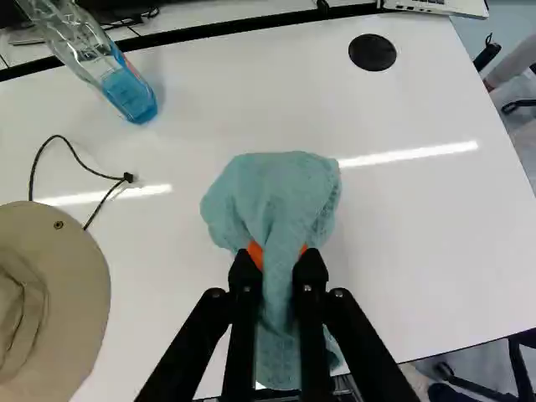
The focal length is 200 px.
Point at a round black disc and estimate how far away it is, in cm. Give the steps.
Position in the image: (373, 54)
Opposite edges: (348, 52), (396, 52)
Span in pixels = 396 - 348 = 48 px
Physical span ~ 9.1 cm
Distance = focal length * physical span / span in pixels = 200 * 9.1 / 48 = 37.9 cm
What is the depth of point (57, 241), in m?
0.281
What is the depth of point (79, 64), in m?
0.226
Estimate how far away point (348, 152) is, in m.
0.334
